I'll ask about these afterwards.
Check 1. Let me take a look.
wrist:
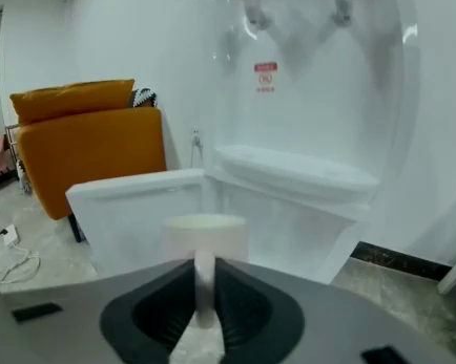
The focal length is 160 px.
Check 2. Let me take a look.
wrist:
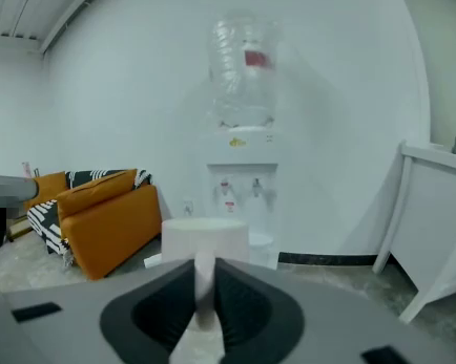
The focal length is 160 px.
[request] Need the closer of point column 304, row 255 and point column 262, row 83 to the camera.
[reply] Should be point column 262, row 83.
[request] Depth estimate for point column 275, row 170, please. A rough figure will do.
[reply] It's 20 in away.
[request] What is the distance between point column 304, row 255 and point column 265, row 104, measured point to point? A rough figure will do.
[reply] Somewhere around 37 in.
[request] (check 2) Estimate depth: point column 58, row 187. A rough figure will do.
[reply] That's 51 in.
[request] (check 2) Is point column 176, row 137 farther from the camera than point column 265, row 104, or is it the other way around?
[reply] Point column 176, row 137 is the farther one.
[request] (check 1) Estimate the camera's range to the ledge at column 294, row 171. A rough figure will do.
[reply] Around 7 in.
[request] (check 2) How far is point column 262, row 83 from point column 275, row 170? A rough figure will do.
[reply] They're about 12 in apart.
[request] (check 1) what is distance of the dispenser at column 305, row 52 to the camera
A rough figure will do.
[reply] Around 7 in.
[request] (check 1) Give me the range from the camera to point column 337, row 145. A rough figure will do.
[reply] The camera is 8 in from point column 337, row 145.
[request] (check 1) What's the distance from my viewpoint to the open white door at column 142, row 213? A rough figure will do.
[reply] Maybe 12 in.
